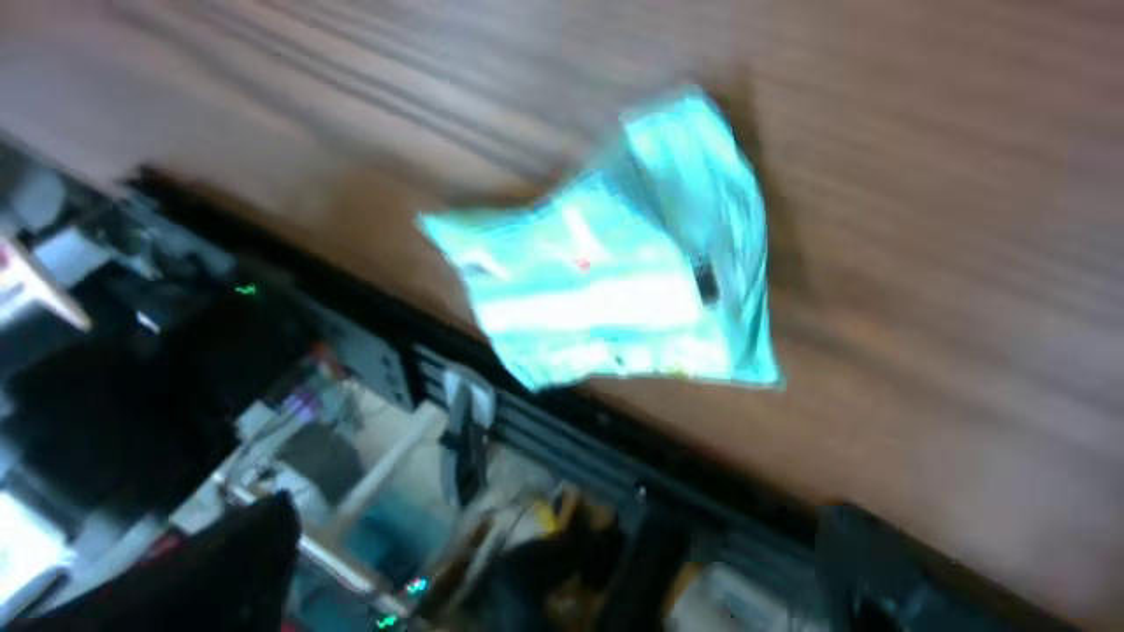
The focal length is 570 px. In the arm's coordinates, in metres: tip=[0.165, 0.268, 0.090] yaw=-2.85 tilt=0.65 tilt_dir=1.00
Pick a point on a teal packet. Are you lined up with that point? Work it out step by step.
Teal packet: pixel (615, 272)
Where the gripper would land if it went straight down: (713, 258)
Error right in the image: about -0.024 m
Error up in the image: about -0.015 m
Image right, in the arm's axes = (cos(yaw), sin(yaw)) = (cos(-2.85), sin(-2.85)) = (-0.958, -0.287)
Image up, in the arm's axes = (-sin(yaw), cos(yaw)) = (0.287, -0.958)
Move = error right * image right + error up * image up = -0.024 * (-0.958, -0.287) + (-0.015) * (0.287, -0.958) = (0.019, 0.021) m
Target = tip + move = (0.165, 0.268) + (0.019, 0.021) = (0.184, 0.289) m
Distance to move = sqrt(0.019^2 + 0.021^2) = 0.028 m
Lined up (within 0.02 m)? 0.028 >= 0.02, so no
